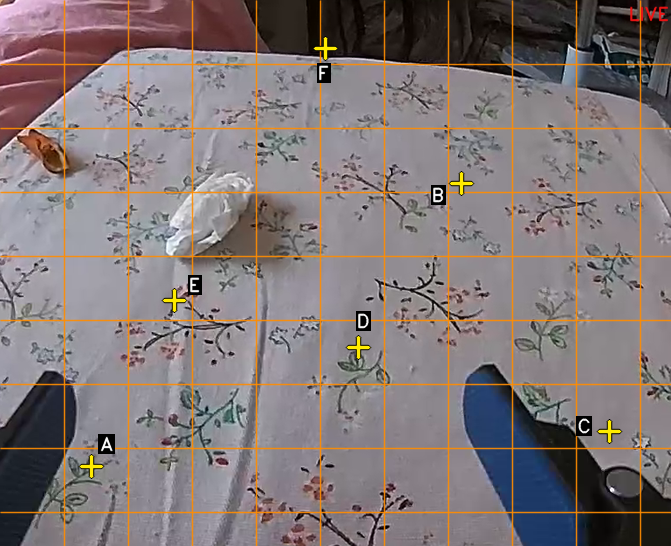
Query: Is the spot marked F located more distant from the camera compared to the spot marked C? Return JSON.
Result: {"estimate": true}
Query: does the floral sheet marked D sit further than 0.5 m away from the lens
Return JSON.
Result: {"estimate": false}
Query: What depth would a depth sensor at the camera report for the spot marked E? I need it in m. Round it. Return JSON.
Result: {"estimate_m": 0.24}
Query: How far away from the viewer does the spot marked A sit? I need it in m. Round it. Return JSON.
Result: {"estimate_m": 0.18}
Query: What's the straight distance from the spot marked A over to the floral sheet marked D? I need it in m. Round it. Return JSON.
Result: {"estimate_m": 0.12}
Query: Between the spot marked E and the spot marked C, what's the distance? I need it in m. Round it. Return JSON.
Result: {"estimate_m": 0.20}
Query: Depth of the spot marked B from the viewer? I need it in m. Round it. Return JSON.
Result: {"estimate_m": 0.31}
